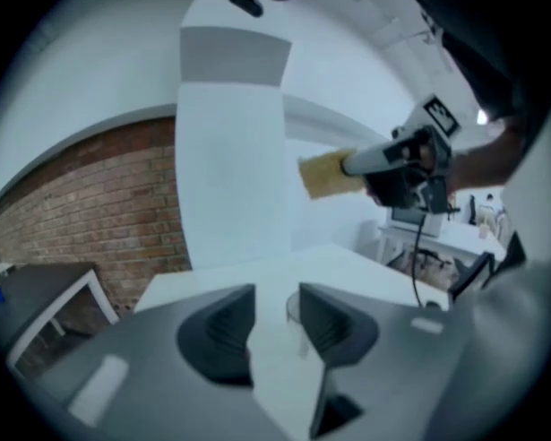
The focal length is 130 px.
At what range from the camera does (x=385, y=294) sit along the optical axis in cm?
29.6

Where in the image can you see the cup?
(293, 306)

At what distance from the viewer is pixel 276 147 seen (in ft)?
1.619

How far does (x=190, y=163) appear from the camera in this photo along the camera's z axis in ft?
1.311

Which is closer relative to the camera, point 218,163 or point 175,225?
point 218,163

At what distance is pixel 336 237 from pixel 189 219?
922 mm

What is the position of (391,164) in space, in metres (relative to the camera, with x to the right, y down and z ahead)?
(0.130, -0.062, 0.117)

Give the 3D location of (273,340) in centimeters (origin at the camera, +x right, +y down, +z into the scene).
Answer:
(-0.3, 23.7, 21.8)

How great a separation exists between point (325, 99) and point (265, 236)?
0.776 metres

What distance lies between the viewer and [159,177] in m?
0.502

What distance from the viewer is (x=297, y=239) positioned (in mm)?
810

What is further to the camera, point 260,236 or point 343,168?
point 260,236

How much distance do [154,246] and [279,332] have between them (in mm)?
696

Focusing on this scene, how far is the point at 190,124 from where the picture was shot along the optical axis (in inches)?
14.33

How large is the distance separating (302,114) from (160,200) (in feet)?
2.807

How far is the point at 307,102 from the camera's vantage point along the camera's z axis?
20.51 inches

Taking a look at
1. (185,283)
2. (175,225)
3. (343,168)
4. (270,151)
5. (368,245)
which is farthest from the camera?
(368,245)

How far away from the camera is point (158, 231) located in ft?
1.772
